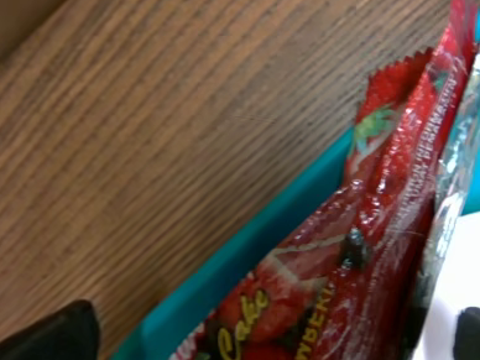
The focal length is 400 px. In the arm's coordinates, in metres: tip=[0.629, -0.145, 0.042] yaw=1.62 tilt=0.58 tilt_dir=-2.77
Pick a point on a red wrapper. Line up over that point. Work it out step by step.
Red wrapper: pixel (295, 342)
Where the gripper would land: (274, 323)
Error right in the picture ≈ 0.006 m
Error up in the picture ≈ 0.000 m
Picture right, in the arm's axes = (cos(yaw), sin(yaw)) = (cos(1.62), sin(1.62)) = (-0.049, 0.999)
Picture up, in the arm's axes = (-sin(yaw), cos(yaw)) = (-0.999, -0.049)
Move = error right × picture right + error up × picture up = 0.006 × (-0.049, 0.999) + 0.000 × (-0.999, -0.049) = (0.000, 0.006) m
New position = tip + move = (0.629, -0.145) + (0.000, 0.006) = (0.629, -0.139) m
Distance to move = √(0.000² + 0.006²) = 0.006 m
Lined up before the move (within 0.02 m)? 0.006 < 0.02, so yes
